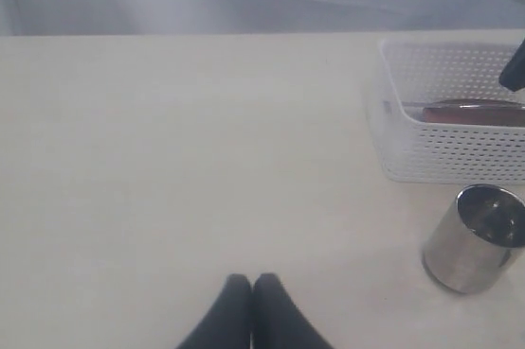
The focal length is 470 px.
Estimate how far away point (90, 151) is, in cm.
51.1
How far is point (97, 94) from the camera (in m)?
0.58
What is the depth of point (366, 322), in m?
0.40
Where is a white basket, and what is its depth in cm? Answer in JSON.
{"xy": [419, 151], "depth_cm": 47.5}
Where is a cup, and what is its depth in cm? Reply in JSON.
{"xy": [488, 225], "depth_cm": 41.4}
